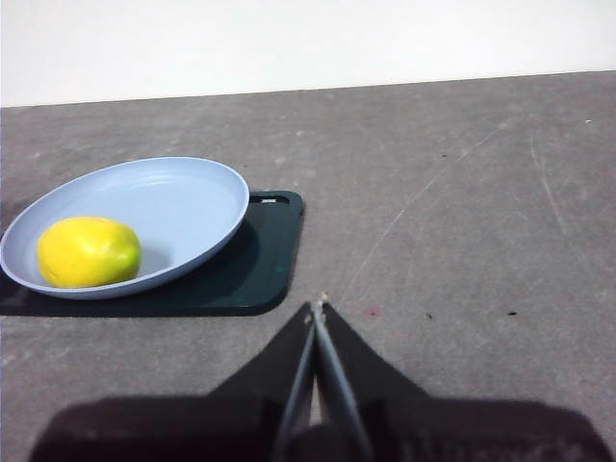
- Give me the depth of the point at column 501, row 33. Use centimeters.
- Around 65.7 cm.
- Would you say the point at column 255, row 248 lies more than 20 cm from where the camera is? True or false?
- True.
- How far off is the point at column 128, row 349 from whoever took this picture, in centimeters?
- Around 28.2 cm.
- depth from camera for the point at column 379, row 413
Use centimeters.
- Around 6.1 cm.
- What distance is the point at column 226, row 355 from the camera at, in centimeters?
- Around 27.2 cm.
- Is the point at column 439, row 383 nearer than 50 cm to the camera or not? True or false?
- True.
